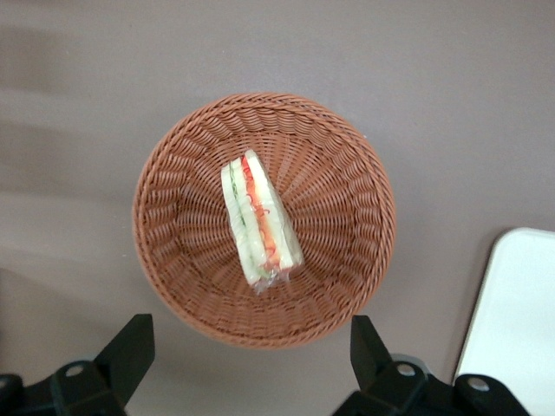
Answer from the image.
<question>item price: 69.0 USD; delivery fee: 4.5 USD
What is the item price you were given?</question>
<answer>The item price is 69.0 USD.</answer>
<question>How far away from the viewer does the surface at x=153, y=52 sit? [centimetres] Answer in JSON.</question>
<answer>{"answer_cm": 39.2}</answer>
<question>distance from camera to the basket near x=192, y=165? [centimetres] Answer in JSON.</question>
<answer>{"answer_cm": 40.2}</answer>
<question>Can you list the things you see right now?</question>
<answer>I see a round wicker basket, a wrapped sandwich inside it, part of a white object with a rounded corner, and my two black gripper fingers on a grey surface.</answer>
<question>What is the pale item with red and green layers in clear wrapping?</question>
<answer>It looks like a sandwich wrapped in clear plastic.</answer>
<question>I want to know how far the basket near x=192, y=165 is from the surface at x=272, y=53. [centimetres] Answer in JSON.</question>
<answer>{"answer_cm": 16.2}</answer>
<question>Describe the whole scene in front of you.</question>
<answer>I'm looking down at a plain grey surface with a round, reddish-brown wicker basket on it, holding a plastic-wrapped sandwich. A white object with a rounded corner is partly visible at the lower right. My black gripper fingers show along the bottom edge, and they aren't holding anything.</answer>
